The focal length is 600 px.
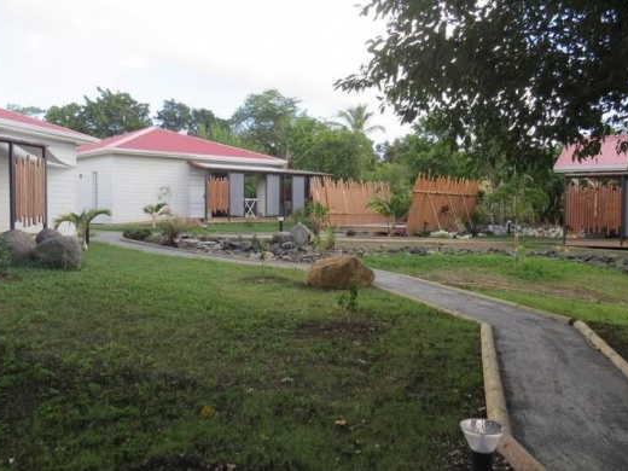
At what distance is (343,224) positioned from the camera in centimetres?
2752

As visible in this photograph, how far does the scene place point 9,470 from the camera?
307cm

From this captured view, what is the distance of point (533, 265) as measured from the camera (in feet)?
42.4

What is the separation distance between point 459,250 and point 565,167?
609 centimetres

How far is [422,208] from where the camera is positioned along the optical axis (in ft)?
71.6

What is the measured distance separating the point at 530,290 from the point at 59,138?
1238 centimetres

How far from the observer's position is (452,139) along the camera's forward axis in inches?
226

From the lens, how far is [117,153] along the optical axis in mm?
25224

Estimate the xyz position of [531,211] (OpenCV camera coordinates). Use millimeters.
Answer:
(8495, -920, 23577)

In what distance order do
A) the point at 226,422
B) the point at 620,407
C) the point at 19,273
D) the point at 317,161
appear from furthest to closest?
1. the point at 317,161
2. the point at 19,273
3. the point at 620,407
4. the point at 226,422

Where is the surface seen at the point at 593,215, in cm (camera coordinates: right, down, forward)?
(900, -64, 1955)

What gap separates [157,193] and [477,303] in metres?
20.3

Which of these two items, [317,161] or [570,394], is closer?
[570,394]

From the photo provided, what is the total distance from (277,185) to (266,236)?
1029cm

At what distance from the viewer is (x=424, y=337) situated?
635 centimetres

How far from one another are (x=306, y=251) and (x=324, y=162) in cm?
2067

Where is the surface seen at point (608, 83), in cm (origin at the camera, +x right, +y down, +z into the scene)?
(234, -121, 483)

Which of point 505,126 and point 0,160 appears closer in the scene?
point 505,126

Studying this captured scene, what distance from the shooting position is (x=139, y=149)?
25.5 metres

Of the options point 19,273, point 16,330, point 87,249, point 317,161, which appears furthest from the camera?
point 317,161

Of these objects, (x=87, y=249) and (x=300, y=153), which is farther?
(x=300, y=153)

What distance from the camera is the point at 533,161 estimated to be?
578 cm

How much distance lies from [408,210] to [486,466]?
19.5 metres
